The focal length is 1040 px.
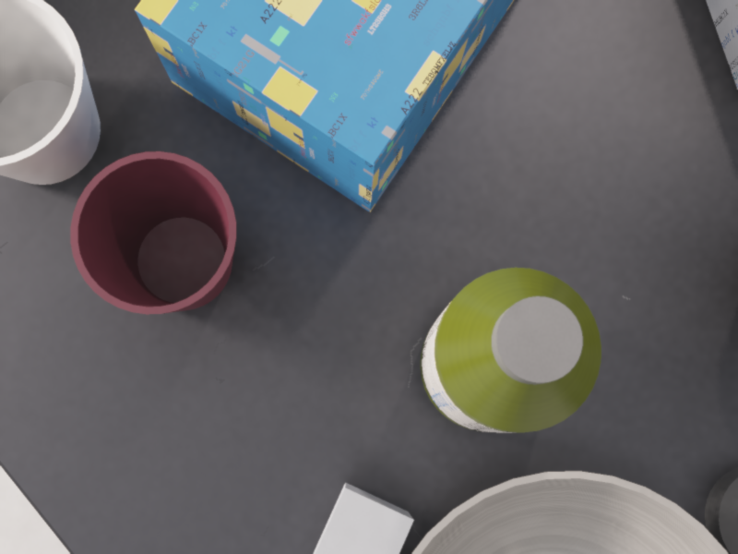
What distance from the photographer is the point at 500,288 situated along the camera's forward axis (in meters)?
0.394

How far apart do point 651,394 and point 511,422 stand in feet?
0.441

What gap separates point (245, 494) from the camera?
490mm

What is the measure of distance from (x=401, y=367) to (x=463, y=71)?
14.9 cm

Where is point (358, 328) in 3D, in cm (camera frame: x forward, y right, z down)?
(50.2, -0.5, 2.5)

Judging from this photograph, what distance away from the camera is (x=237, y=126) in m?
0.516

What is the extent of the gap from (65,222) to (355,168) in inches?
6.18

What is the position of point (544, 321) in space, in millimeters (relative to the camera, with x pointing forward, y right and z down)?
(361, 61, 16)

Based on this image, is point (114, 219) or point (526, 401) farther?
point (114, 219)

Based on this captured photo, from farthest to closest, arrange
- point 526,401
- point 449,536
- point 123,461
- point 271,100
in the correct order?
1. point 123,461
2. point 449,536
3. point 271,100
4. point 526,401

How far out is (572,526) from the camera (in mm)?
477

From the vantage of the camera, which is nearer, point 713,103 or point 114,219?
point 114,219

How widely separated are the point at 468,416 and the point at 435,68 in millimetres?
142

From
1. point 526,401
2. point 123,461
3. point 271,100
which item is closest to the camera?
point 526,401

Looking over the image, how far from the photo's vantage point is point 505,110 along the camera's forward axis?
0.519 m

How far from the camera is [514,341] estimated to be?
0.360 metres

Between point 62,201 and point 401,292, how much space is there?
6.77 inches

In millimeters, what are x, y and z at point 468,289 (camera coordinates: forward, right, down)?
(404, 39, 5)

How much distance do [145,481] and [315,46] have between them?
0.218 metres

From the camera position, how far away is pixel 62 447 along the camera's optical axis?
1.612 ft

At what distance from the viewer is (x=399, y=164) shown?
504 mm

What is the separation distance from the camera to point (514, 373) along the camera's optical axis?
1.175 ft
